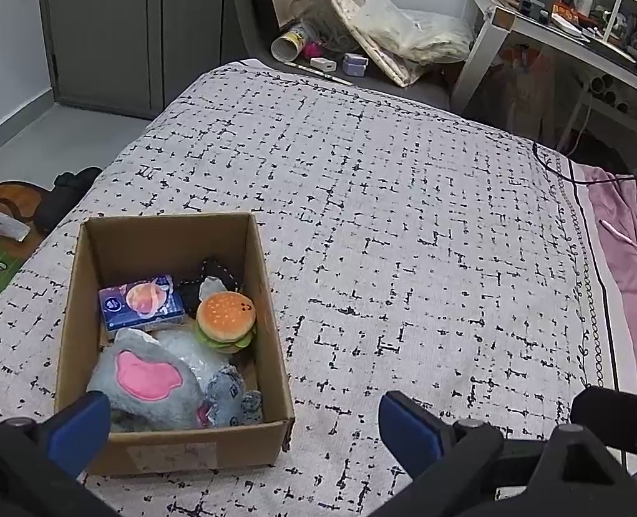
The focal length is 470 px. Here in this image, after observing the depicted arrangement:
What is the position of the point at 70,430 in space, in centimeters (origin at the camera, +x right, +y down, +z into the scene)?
(-6.1, 4.3, 9.8)

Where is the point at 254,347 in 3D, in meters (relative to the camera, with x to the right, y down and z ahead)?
(-0.053, 0.075, 0.388)

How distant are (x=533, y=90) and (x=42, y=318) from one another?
1146mm

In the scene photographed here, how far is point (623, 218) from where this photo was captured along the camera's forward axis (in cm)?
69.4

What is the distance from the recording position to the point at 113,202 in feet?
1.684

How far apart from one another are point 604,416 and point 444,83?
1.037 m

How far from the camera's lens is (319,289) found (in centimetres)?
47.6

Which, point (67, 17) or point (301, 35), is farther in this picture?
point (67, 17)

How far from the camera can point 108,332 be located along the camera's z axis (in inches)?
14.68

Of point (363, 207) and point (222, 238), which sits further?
point (363, 207)

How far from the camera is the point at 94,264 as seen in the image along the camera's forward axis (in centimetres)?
39.3

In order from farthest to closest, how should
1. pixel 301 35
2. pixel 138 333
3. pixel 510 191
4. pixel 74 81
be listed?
pixel 74 81, pixel 301 35, pixel 510 191, pixel 138 333

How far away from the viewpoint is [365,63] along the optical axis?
943mm

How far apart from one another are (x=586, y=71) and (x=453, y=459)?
1.249 meters

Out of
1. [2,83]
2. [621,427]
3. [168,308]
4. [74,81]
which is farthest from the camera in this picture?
[74,81]

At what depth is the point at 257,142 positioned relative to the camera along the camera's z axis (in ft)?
2.127

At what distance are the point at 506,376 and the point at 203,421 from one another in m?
0.294

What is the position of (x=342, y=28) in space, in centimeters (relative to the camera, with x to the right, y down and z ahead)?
(6.8, -51.3, 95.4)

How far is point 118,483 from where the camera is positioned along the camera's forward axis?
0.302 metres

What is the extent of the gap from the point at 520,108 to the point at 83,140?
1.348m

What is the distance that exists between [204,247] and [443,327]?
0.247 metres

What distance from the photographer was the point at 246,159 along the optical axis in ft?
1.993

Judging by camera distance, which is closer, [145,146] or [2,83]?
[145,146]
